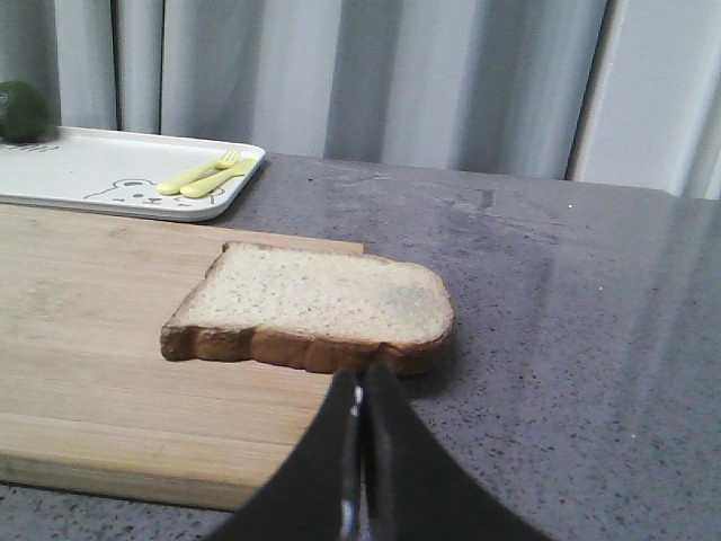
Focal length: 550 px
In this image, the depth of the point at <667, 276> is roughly 45.7 centimetres.
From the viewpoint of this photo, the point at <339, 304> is 29.1 centimetres away.
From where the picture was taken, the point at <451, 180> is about 68.7 centimetres away.
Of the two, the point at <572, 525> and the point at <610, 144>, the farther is the point at <610, 144>.
